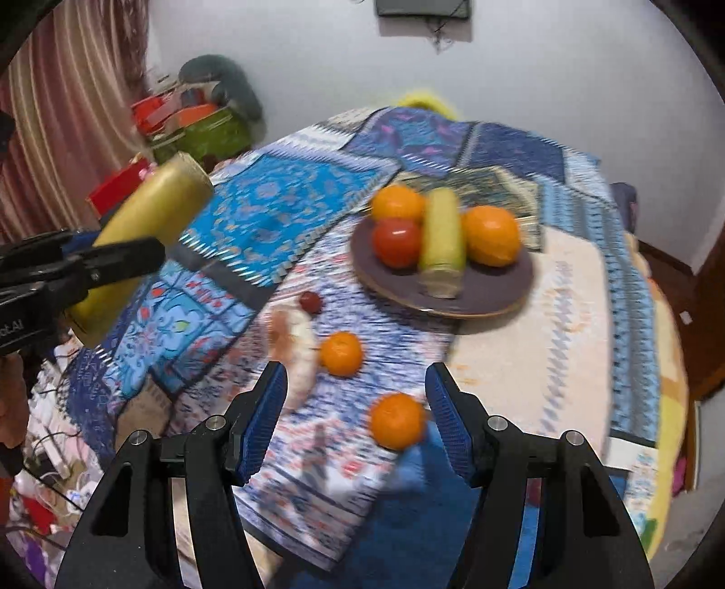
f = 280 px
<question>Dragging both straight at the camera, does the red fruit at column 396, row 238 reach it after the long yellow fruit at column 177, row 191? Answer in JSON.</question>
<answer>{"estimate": "yes"}</answer>
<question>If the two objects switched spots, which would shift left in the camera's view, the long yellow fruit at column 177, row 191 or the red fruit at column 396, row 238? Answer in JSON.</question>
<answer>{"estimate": "the red fruit"}</answer>
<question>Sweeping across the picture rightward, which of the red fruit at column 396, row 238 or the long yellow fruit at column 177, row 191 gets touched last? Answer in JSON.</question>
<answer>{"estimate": "the red fruit"}</answer>
